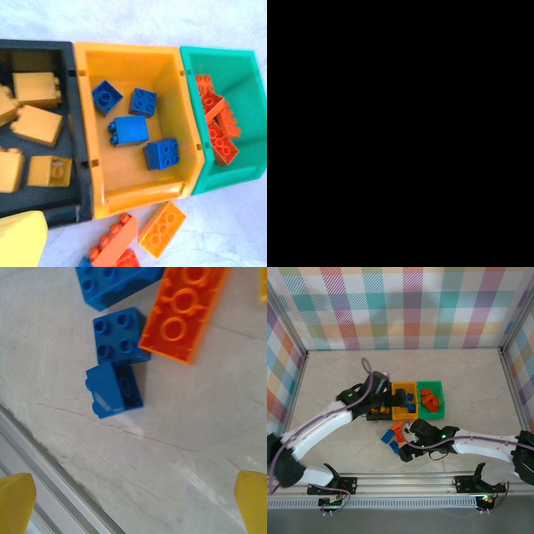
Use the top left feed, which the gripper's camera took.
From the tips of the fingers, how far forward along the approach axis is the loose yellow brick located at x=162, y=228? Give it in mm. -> 131mm
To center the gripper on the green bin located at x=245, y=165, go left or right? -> right
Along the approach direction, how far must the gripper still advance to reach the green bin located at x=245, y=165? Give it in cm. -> 21.6cm
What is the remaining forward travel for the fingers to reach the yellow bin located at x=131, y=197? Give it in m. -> 0.123m
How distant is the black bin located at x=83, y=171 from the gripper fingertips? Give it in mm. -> 125mm
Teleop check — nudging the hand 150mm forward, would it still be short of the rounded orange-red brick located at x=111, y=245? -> no
